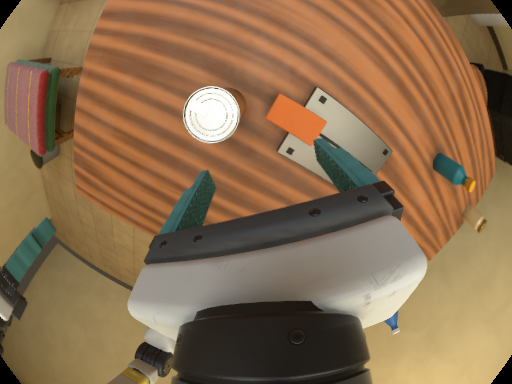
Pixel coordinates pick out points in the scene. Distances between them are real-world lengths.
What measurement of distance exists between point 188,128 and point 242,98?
0.110 m

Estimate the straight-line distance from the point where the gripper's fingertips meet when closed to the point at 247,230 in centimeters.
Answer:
12.1

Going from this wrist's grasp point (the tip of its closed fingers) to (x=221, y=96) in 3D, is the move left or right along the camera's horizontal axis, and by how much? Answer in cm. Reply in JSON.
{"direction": "left", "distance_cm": 4.5}

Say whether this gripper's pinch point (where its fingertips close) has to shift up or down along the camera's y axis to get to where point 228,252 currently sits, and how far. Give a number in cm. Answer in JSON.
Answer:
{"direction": "down", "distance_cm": 5.0}

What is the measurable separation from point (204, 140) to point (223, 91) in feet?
0.204

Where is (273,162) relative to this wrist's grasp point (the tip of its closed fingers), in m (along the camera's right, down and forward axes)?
(0.027, -0.029, 0.163)

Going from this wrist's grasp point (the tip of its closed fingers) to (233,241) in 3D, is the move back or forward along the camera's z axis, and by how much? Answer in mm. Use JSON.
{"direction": "back", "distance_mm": 116}

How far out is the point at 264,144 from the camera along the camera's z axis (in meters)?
0.328

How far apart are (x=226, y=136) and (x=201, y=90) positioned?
0.062 meters

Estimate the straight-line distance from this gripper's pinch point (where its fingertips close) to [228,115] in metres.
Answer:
0.070

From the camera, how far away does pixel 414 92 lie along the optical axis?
0.247 meters

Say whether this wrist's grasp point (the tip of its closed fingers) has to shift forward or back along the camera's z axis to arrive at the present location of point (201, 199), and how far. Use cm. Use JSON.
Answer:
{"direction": "back", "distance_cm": 2.8}

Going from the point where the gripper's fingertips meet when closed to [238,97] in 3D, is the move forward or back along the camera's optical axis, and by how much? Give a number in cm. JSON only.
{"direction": "forward", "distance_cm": 3.5}

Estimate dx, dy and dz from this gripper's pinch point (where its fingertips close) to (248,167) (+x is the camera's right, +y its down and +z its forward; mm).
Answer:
(-21, -20, 169)

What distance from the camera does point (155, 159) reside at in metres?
0.342

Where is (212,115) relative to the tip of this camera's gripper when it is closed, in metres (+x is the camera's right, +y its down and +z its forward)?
(-0.056, -0.060, 0.009)

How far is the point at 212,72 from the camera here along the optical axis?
10.17 inches

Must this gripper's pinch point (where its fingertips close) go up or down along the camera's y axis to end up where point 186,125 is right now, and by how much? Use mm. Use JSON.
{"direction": "up", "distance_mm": 50}

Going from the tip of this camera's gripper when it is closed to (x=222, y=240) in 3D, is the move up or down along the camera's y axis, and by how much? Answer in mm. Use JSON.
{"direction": "down", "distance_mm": 47}

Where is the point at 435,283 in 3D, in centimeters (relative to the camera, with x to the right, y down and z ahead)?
(194.4, 99.1, 110.5)
